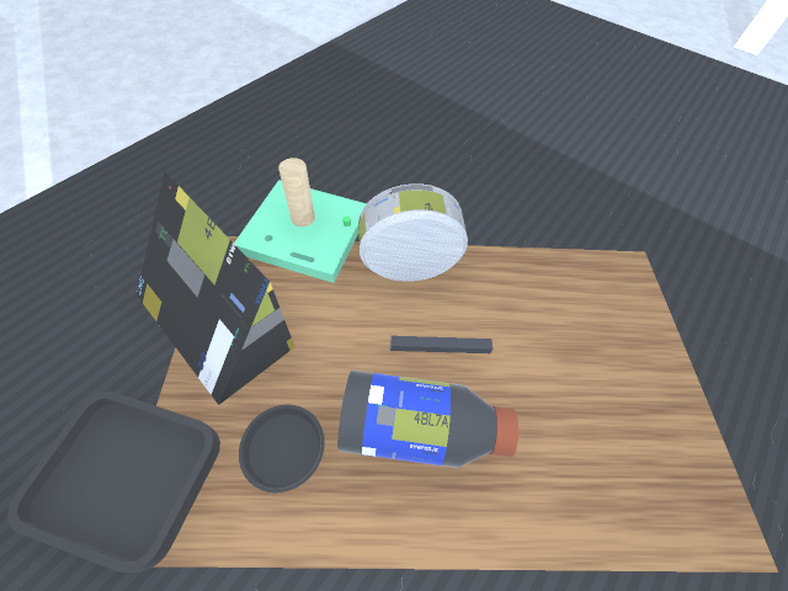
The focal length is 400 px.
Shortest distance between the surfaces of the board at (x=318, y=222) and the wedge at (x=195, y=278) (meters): 0.017m
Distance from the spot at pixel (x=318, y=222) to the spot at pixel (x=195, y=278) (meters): 0.123m
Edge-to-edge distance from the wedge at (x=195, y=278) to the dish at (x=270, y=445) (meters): 0.028m
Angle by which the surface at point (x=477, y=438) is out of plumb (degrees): 46 degrees
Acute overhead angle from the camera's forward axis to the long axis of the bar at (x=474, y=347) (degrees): 86 degrees
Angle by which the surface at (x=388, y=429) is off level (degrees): 33 degrees
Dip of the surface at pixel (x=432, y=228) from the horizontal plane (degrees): 90 degrees
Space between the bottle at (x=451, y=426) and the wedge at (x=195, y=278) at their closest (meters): 0.056m
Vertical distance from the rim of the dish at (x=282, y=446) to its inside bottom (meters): 0.006m
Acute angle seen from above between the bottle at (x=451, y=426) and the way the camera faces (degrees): 87 degrees
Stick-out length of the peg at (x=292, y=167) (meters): 0.058m
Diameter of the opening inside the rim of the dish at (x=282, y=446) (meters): 0.051m
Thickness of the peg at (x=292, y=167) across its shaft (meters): 0.021m
